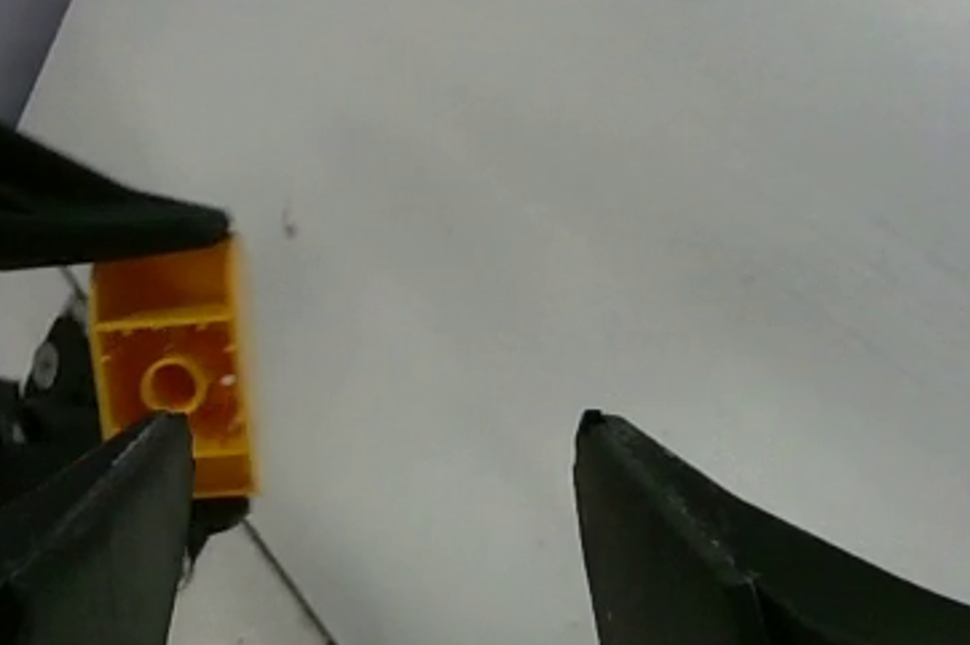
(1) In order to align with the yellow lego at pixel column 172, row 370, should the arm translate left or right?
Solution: Left.
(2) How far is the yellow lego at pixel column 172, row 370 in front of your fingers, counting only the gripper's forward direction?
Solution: About 2.1 in.
